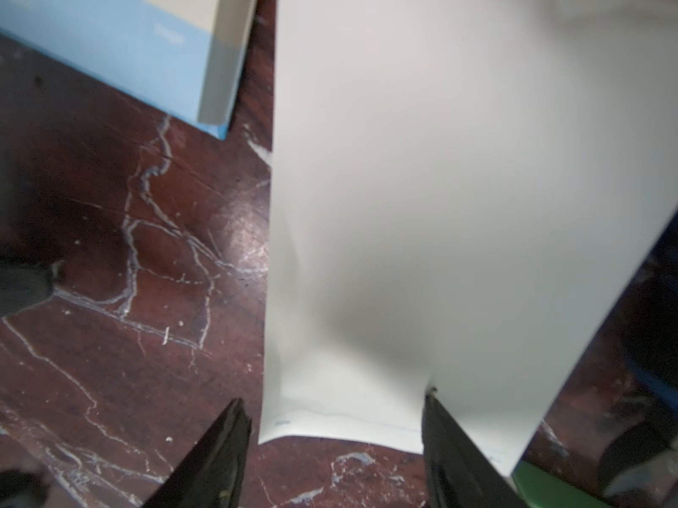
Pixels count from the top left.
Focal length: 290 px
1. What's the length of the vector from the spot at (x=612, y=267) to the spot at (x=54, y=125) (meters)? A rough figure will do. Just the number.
0.17
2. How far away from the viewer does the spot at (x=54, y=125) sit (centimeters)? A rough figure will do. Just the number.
8
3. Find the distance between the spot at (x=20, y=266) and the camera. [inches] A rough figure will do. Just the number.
4
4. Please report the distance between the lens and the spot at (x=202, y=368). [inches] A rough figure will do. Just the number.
5
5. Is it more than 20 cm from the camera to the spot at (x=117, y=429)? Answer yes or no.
No.
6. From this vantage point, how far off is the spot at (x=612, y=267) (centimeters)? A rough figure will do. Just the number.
8
